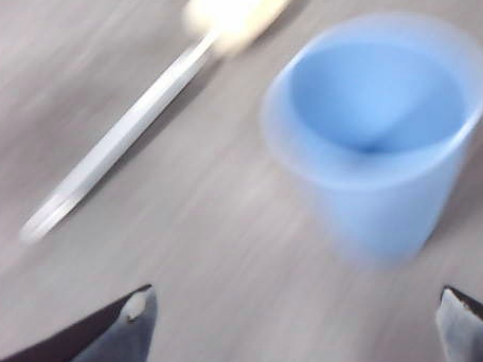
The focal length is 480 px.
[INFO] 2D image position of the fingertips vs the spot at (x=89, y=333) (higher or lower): higher
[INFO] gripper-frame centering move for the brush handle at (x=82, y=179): 14.1 cm left, 2.5 cm down
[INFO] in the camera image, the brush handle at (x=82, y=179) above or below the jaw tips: above
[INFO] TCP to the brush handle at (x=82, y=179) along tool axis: 18.2 cm
